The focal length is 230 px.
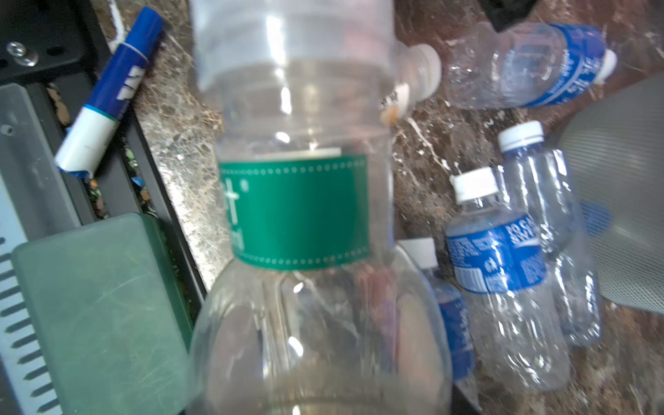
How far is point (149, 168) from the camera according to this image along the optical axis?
18.4 cm

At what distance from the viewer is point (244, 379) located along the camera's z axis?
0.066 meters

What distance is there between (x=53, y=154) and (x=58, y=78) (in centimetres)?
5.6

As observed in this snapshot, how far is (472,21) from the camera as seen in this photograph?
0.255 meters

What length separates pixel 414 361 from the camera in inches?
2.65

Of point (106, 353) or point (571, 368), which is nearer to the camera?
point (106, 353)

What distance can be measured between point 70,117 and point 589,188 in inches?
16.96

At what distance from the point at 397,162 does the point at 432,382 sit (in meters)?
0.188

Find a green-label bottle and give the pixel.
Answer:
[298, 215]

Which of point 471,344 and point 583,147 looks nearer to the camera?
point 471,344

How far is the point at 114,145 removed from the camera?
0.591 ft

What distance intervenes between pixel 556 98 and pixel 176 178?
346 mm

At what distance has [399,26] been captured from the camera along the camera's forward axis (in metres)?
0.237

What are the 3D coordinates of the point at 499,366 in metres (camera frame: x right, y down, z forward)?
(0.134, 0.111, 0.182)

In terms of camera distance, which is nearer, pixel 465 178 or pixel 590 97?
pixel 465 178

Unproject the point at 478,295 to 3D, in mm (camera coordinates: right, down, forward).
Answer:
(120, 61, 187)

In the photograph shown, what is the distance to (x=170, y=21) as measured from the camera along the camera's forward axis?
19.4cm

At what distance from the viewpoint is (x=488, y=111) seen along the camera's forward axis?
25.0 centimetres
